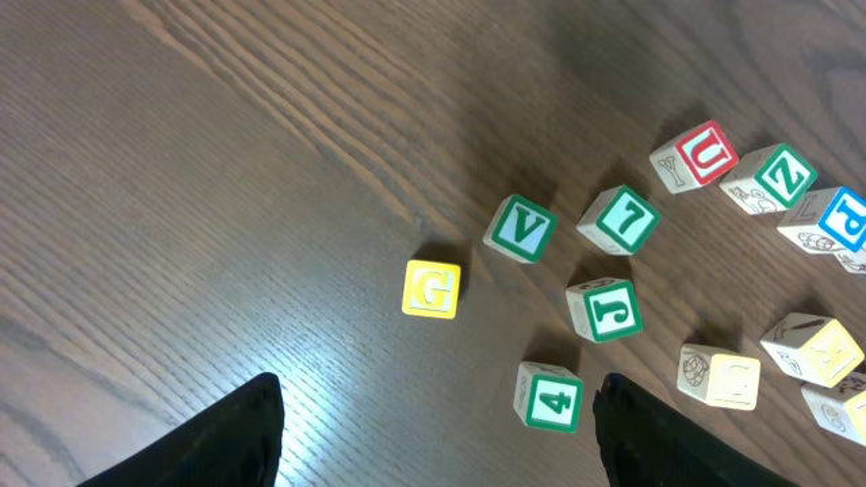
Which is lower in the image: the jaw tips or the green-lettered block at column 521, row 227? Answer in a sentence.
The jaw tips are lower in the image.
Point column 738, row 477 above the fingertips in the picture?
No.
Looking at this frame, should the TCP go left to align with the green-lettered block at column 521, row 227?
No
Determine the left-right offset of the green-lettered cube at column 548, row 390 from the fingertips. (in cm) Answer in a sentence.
To line the gripper up with the green-lettered cube at column 548, row 390, it needs to move 6.4 cm right.
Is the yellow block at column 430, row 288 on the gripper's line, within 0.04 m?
No
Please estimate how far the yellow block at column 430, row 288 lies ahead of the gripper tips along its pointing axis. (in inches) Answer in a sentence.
Depth-wise, along the approach, the yellow block at column 430, row 288 lies in front of the fingers by 5.5 in.
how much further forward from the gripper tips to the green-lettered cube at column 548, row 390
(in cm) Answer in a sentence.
The fingertips would come level with the green-lettered cube at column 548, row 390 after a forward move of 11.6 cm.
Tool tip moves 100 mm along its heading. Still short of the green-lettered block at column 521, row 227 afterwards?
Yes
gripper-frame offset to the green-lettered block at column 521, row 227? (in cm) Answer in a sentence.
The hand-frame displacement from the fingertips to the green-lettered block at column 521, row 227 is 4.9 cm right, 2.9 cm down and 15.7 cm forward.
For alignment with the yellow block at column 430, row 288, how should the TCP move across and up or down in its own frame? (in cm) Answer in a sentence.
In gripper coordinates, pointing the fingers straight at the yellow block at column 430, row 288 calls for a shift of 0.2 cm left and 5.8 cm down.
